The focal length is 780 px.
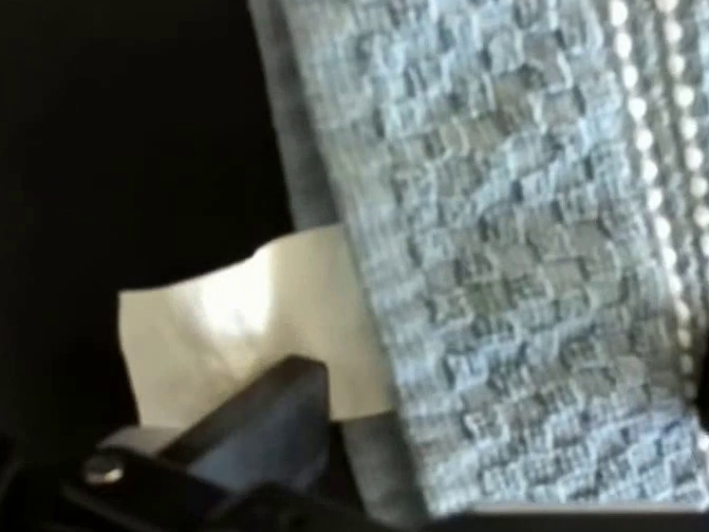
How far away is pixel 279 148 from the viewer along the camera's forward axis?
0.429 feet

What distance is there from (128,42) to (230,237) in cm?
3.6

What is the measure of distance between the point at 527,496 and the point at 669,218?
0.06 meters

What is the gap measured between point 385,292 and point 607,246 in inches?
1.61

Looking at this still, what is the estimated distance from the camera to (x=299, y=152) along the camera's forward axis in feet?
0.42

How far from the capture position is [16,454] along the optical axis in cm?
10.5

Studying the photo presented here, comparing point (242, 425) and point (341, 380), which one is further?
point (341, 380)

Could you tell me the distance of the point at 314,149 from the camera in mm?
129

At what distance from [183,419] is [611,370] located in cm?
7.7

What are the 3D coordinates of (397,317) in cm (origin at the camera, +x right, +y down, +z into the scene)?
(0.7, 0.9, 13.1)

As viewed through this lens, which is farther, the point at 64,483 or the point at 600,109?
the point at 600,109

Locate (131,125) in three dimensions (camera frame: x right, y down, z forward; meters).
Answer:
(-0.037, -0.023, 0.127)

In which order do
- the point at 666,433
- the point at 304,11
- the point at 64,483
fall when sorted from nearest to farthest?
the point at 64,483 → the point at 304,11 → the point at 666,433

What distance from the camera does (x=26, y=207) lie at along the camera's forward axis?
127mm

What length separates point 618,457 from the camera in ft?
0.47

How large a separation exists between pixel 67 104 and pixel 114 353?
42 millimetres

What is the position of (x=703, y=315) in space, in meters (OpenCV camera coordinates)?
(0.064, 0.009, 0.144)

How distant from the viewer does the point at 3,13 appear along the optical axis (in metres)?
0.12

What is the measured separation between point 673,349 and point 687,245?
0.02m

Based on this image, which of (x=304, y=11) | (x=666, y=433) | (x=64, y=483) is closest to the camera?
(x=64, y=483)

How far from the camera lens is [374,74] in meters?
0.12

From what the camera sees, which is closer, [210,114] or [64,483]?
[64,483]

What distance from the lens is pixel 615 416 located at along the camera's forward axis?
0.14 meters
